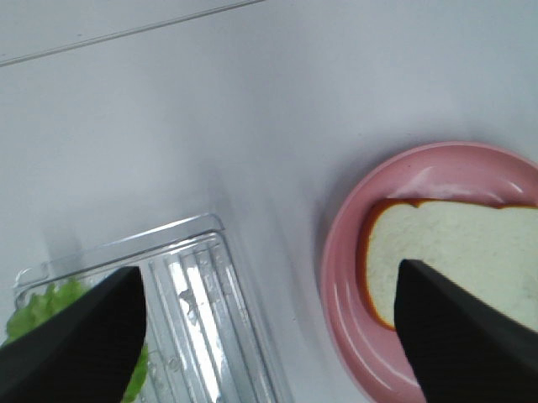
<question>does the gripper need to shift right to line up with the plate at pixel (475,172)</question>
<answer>Yes.</answer>
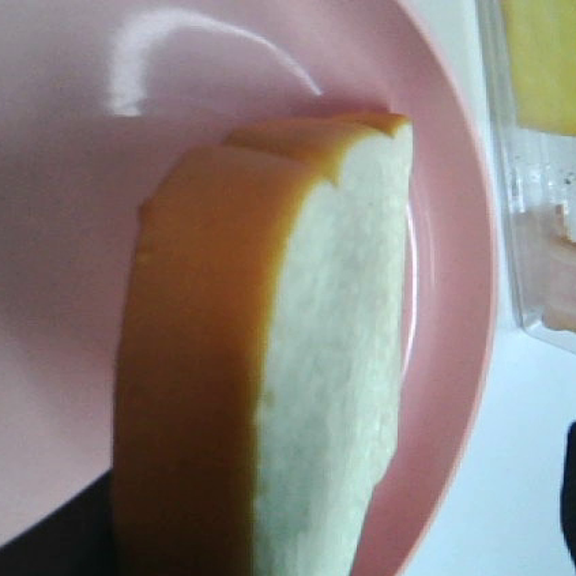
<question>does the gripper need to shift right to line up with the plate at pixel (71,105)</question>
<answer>No.</answer>
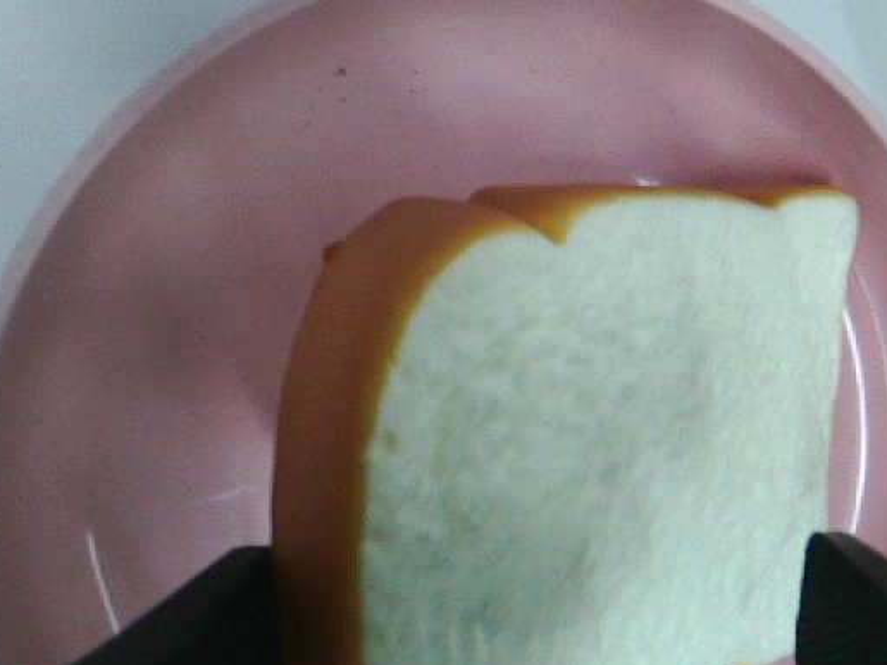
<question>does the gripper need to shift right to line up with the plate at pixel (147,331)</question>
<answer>No.</answer>
